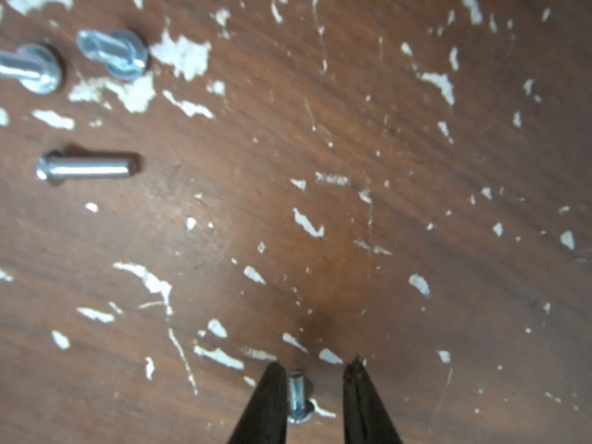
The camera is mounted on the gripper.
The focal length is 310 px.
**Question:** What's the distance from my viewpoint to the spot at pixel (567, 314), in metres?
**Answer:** 0.102 m

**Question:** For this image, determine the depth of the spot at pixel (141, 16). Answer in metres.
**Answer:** 0.083 m

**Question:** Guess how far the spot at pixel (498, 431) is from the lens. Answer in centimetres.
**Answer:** 11.6 cm

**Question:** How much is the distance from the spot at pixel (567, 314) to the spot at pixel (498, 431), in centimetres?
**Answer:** 4.8 cm

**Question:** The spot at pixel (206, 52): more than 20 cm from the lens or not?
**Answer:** nope

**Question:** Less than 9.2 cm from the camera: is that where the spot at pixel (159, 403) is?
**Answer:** nope

